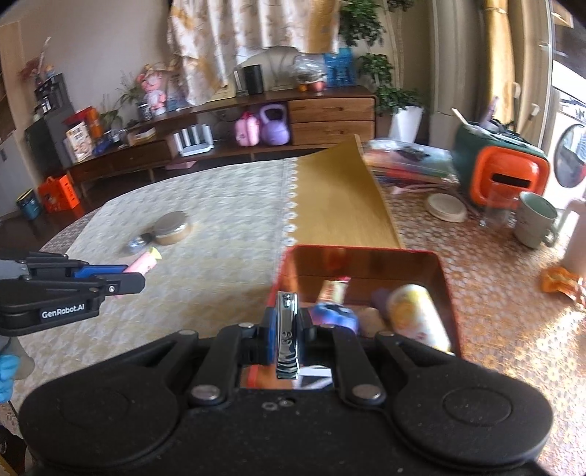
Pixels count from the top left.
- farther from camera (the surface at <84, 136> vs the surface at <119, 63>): the surface at <84, 136>
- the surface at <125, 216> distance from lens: 0.56 m
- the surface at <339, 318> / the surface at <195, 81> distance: 1.88 m
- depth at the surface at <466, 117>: 1.21 m
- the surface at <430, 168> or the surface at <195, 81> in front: the surface at <430, 168>
